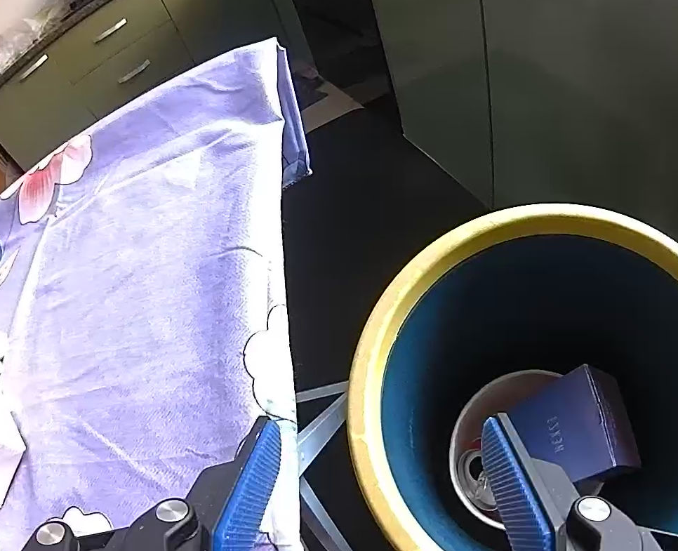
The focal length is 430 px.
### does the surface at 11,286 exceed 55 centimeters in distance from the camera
no

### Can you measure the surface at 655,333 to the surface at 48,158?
~55.2 centimeters

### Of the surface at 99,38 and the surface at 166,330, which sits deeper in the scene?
the surface at 99,38

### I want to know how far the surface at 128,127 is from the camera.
~34.6 centimeters

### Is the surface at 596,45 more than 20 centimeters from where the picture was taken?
yes

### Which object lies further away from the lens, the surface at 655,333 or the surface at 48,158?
the surface at 48,158

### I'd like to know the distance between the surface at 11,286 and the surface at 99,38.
~151.6 centimeters

